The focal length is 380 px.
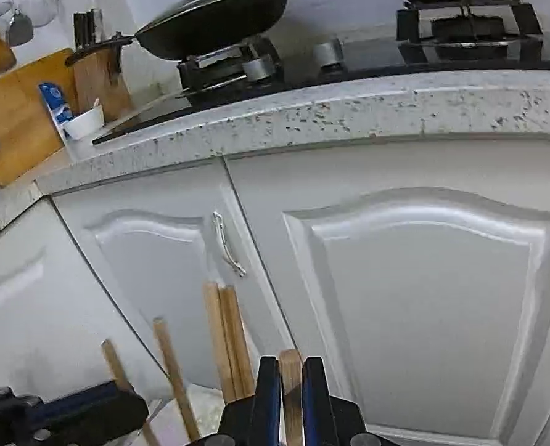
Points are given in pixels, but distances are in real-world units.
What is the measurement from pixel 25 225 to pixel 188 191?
38.5 cm

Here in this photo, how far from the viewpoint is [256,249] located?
1.681ft

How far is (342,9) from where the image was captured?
78.5 centimetres

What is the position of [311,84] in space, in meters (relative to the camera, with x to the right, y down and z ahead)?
(0.039, -0.155, 0.402)

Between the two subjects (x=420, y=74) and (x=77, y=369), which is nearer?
(x=420, y=74)

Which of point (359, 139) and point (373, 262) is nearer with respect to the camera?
point (359, 139)

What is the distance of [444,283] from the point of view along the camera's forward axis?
40.7 cm

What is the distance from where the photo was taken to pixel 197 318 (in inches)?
26.80

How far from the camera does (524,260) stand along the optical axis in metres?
0.343

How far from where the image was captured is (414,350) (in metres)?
0.488

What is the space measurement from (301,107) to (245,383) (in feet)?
0.829

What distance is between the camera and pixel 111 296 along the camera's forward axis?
0.796 metres

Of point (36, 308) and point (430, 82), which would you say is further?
point (36, 308)

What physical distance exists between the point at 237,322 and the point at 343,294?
0.336 metres

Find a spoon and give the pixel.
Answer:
(292, 428)

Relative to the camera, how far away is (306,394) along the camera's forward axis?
0.318 ft

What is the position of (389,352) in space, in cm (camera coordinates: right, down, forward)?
(16.8, 18.6, 51.2)

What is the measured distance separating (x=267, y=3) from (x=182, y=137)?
1.198 ft
